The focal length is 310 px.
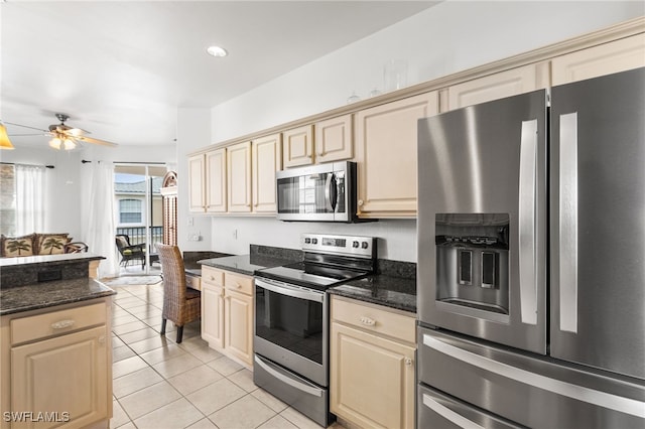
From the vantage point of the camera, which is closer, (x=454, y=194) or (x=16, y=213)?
(x=454, y=194)

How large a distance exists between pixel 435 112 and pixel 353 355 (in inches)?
60.4

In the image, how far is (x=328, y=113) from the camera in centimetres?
234

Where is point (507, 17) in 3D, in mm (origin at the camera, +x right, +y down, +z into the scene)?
(1114, -1187, 1842)

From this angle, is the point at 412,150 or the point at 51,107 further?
the point at 51,107

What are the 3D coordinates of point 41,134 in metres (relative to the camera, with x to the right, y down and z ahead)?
(-4.91, -1.40, 5.35)

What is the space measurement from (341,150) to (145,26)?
177 centimetres

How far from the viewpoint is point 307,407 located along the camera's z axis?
6.79 ft

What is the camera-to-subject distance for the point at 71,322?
1731mm

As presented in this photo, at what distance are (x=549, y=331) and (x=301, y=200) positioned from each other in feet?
5.90

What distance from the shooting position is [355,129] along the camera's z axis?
7.26ft

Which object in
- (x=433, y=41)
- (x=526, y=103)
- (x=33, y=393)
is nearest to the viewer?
(x=526, y=103)

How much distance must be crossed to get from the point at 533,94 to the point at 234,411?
2533 mm

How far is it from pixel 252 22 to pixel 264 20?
97mm

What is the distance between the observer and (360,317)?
1.80 m

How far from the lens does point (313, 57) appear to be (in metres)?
2.86

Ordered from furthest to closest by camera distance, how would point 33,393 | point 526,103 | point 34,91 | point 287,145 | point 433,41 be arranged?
point 34,91 → point 287,145 → point 433,41 → point 33,393 → point 526,103

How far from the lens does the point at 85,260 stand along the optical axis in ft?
7.43

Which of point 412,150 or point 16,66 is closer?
point 412,150

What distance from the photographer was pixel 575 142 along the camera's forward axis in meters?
1.05

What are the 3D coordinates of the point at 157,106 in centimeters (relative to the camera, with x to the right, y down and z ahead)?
(-223, -147, 414)

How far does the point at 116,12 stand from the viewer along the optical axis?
2154 mm

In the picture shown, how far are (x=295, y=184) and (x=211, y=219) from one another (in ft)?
6.74
